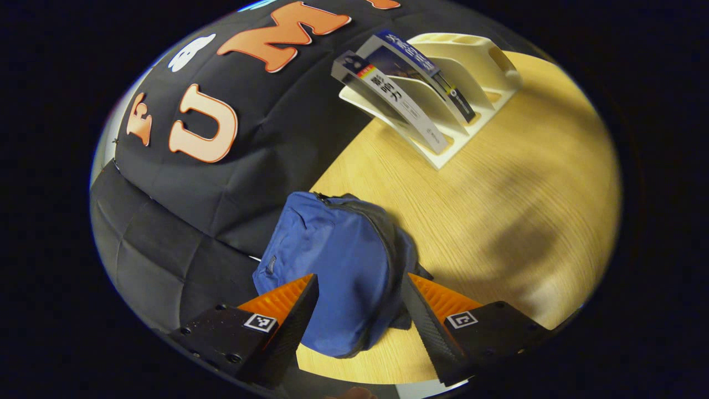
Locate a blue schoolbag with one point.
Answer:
(333, 266)

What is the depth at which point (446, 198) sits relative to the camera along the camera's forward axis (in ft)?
0.770

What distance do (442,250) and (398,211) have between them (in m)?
0.116

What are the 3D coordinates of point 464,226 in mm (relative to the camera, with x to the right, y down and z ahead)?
(140, 36, 192)

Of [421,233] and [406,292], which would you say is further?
[421,233]

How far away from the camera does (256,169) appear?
57.9 cm

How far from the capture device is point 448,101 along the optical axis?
0.203 m

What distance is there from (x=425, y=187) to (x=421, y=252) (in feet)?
0.409

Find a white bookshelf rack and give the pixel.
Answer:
(471, 71)

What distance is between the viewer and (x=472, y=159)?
0.718 feet

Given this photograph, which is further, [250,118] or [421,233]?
[250,118]

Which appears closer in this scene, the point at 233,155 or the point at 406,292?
the point at 406,292

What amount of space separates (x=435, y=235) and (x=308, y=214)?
0.777 ft

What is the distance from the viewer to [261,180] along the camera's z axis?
2.042ft

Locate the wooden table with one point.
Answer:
(525, 193)

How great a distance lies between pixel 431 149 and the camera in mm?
263

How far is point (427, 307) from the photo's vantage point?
0.081 m

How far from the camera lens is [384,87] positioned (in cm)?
17.9

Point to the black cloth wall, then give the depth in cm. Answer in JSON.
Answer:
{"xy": [221, 167], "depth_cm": 51.6}

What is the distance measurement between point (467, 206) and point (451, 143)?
0.407ft

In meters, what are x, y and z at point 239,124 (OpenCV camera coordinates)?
(-0.367, -0.281, 0.423)
